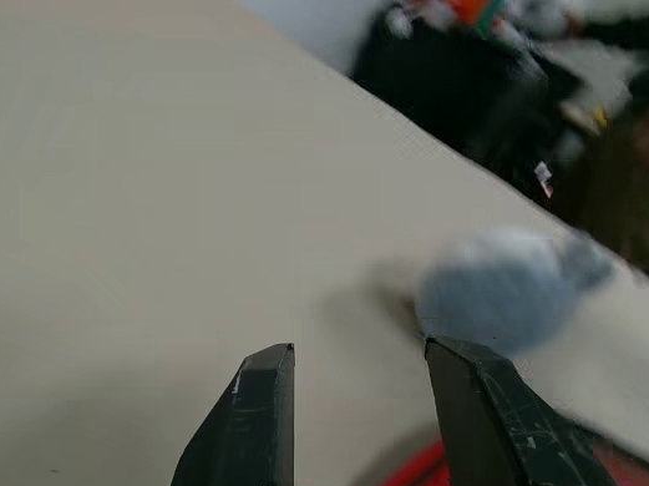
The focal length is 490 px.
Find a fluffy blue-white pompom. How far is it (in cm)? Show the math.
Location: (511, 285)
Edges: (465, 244), (554, 333)
Apparent span = sqrt((554 - 465)^2 + (333 - 244)^2) = 126 px
Actual span: about 6.4 cm
Depth = focal length * actual span / apparent span = 490 * 6.4 / 126 = 24.9 cm
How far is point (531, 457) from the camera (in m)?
0.064
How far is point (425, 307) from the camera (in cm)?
26.8
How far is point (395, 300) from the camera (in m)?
0.290
